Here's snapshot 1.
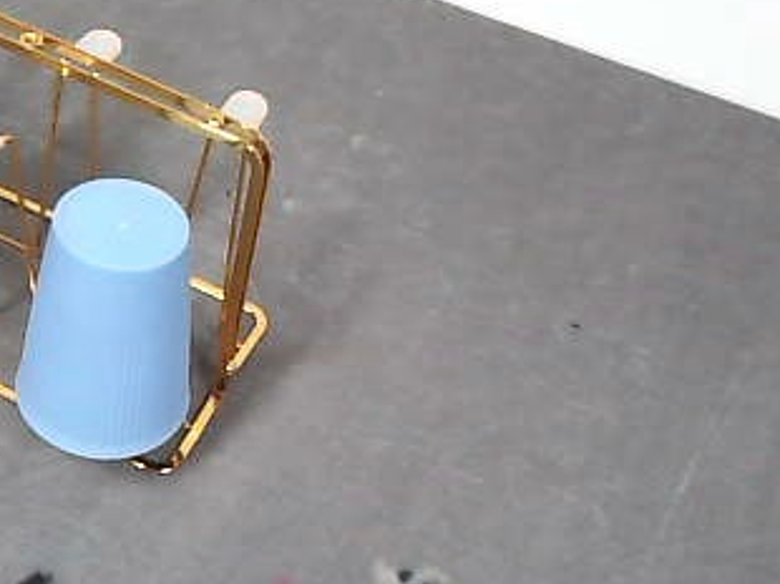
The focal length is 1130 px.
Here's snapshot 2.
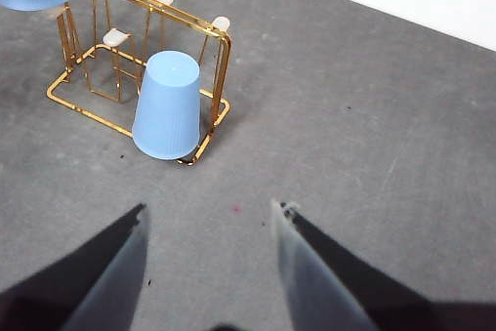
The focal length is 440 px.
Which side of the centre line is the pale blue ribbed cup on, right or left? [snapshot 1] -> Left
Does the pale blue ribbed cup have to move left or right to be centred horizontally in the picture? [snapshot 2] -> Right
